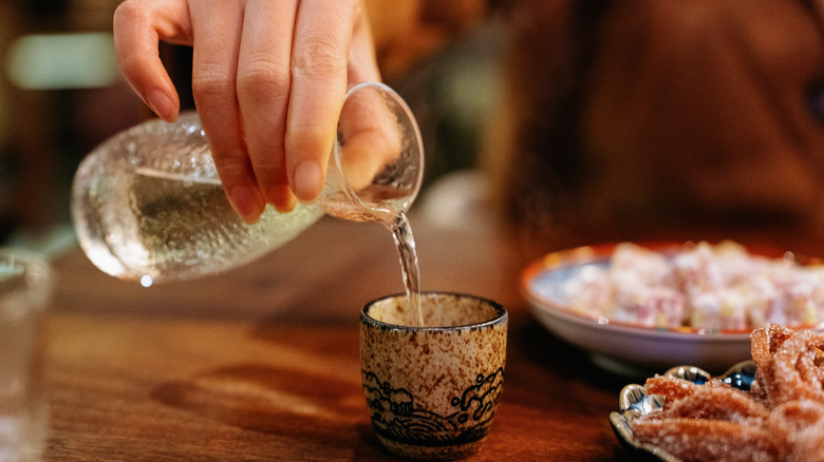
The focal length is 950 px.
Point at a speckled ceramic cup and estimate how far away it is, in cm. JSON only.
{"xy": [432, 372], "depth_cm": 29.8}
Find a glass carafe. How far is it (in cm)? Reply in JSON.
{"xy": [191, 209], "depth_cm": 38.9}
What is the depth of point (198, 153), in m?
0.387
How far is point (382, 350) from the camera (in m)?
0.303
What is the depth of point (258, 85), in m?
0.303
